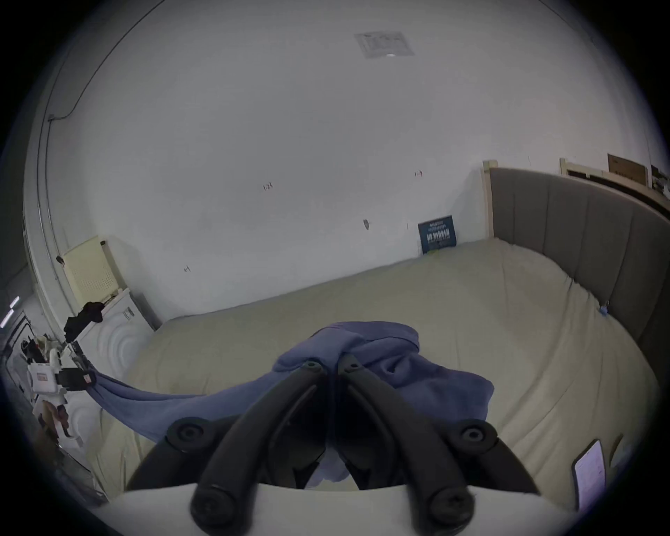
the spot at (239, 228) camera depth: 0.809m.
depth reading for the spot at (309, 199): 0.761m.
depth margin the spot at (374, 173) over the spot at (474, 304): 0.276m.
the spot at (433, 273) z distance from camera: 0.643m.
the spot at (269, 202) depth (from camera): 0.763m.
